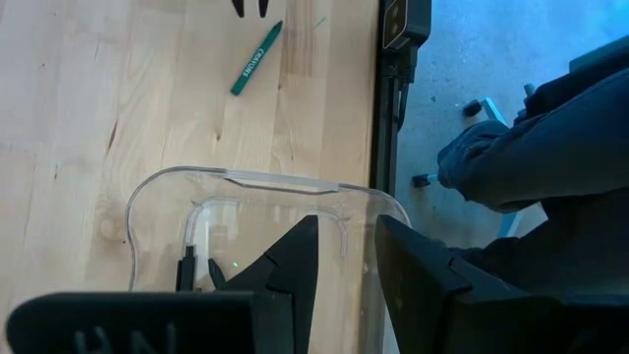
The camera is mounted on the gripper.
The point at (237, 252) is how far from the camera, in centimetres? Its depth is about 28.4 cm.
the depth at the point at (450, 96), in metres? Maybe 1.255 m.
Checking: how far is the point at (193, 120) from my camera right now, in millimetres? Maybe 289 mm.
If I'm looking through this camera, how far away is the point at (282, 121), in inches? That's 12.1 in.
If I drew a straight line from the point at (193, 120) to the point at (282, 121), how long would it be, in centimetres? Just about 8.2 cm.
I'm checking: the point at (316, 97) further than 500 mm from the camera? nope
